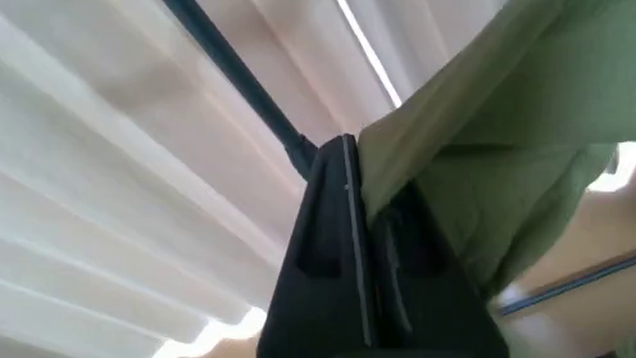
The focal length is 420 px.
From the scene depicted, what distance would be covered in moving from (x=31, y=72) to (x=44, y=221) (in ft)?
1.10

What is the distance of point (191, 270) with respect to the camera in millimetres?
976

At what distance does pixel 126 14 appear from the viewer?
516 mm

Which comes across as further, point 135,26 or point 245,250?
point 245,250

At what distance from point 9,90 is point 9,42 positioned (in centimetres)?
7.8

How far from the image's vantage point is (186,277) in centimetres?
99.5

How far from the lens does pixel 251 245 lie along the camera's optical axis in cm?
92.8

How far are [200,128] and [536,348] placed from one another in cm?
82.8

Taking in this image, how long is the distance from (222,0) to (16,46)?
0.27 m

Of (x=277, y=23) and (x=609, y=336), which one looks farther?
(x=609, y=336)

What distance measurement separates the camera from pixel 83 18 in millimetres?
511

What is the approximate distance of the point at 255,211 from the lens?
83.6cm

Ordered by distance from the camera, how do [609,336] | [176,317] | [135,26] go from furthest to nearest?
[176,317] → [609,336] → [135,26]

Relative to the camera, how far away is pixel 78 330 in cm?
111.1

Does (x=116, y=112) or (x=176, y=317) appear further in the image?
(x=176, y=317)

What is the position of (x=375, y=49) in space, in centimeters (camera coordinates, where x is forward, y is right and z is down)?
(60.8, 8.4, -19.2)

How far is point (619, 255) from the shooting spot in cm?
89.8

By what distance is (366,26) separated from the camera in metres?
0.58

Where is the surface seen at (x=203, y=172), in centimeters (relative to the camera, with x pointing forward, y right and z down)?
(73.6, -20.2, -1.2)

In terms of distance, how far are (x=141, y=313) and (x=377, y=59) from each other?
2.957ft

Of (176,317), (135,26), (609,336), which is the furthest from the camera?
(176,317)

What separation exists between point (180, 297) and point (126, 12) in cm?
75.1

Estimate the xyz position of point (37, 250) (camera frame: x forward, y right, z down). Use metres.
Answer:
(0.835, -0.560, 0.143)
